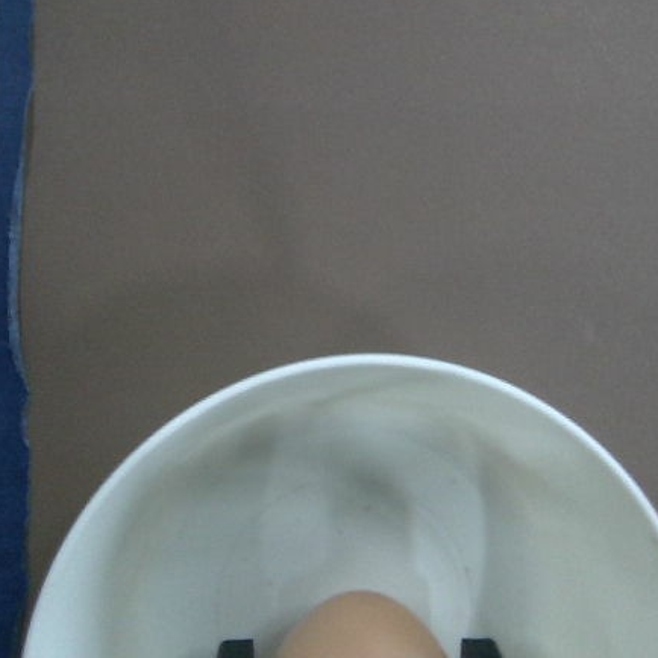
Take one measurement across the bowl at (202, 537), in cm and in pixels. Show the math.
Physical size ≈ 11.3 cm
Edge pixels: (87, 506), (651, 506)
Size in the image = 651 − 87 = 564 px
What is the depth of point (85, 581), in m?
0.140
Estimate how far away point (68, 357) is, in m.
0.168
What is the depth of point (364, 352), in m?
0.172
